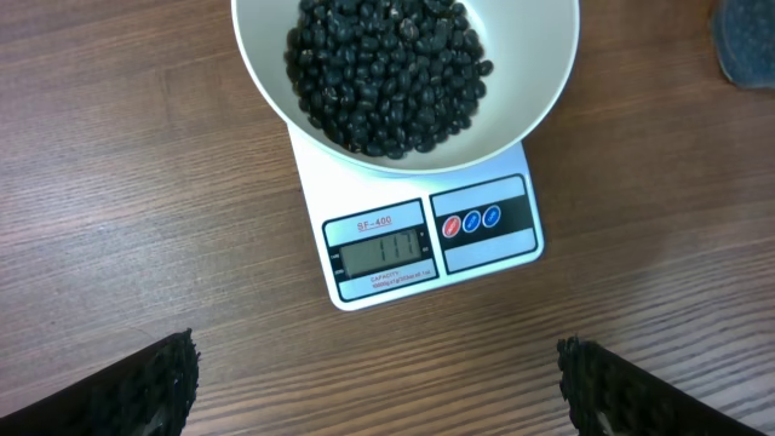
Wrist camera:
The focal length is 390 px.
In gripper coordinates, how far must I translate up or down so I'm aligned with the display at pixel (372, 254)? 63mm down
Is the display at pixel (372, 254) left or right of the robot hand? left
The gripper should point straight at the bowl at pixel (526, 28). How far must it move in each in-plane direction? 80mm to the right and 72mm up
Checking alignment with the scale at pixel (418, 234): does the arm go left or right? right
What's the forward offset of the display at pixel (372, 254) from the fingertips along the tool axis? 152mm
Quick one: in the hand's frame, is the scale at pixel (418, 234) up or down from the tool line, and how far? 53mm down
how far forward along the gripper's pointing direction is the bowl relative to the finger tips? 182mm
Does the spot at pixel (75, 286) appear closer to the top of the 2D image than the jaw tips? yes
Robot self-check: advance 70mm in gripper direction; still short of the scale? yes
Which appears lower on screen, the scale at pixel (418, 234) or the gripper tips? the gripper tips
